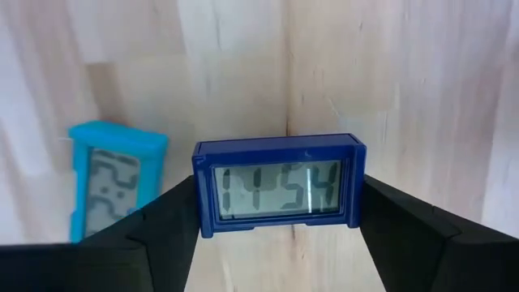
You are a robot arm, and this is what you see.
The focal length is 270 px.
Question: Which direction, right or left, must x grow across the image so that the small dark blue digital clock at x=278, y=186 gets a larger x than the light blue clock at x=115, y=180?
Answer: right

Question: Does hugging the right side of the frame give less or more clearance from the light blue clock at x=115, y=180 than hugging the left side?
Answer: more

